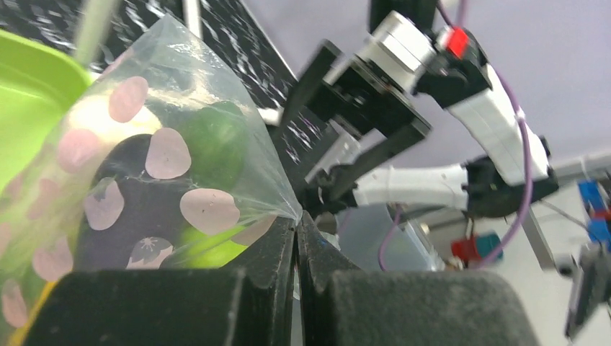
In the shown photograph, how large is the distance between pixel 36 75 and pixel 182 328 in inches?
20.61

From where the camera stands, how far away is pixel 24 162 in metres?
0.393

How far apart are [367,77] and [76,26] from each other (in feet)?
1.566

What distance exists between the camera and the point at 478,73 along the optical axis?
13.30 inches

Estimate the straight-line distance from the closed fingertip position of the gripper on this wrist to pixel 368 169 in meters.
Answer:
0.207

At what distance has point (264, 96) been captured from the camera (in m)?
0.723

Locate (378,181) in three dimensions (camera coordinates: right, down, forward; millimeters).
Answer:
(146, 10, 576)

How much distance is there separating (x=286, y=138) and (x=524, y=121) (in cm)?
46.5

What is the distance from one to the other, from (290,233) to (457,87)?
0.325 metres

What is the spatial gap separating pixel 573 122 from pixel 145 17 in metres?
0.875

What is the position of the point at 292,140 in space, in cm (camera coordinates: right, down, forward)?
(-1.7, -8.5, 74.5)

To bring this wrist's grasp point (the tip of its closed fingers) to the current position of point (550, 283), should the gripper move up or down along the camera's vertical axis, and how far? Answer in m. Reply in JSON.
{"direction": "down", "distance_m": 0.744}

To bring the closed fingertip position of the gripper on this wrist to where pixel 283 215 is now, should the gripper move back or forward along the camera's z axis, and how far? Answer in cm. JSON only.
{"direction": "back", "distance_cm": 2.2}

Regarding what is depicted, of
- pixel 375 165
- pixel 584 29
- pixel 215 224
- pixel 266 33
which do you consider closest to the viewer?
pixel 215 224

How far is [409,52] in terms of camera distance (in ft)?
0.850

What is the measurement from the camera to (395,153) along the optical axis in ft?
1.072

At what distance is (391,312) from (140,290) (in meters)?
0.026

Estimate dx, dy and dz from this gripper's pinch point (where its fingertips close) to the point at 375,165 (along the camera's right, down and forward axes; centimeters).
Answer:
(8.4, -2.9, 18.9)

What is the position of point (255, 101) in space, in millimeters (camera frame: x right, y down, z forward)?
(-100, -168, 699)

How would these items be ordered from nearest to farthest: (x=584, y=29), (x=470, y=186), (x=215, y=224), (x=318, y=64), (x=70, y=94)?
1. (x=215, y=224)
2. (x=318, y=64)
3. (x=70, y=94)
4. (x=470, y=186)
5. (x=584, y=29)

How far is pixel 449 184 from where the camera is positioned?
1.717 ft

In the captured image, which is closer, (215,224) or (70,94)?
(215,224)

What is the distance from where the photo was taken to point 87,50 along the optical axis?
0.382 meters

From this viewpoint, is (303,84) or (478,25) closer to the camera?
(303,84)

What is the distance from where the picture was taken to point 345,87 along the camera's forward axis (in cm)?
32.7

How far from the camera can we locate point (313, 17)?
0.751 m

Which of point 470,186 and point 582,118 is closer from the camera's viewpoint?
point 470,186
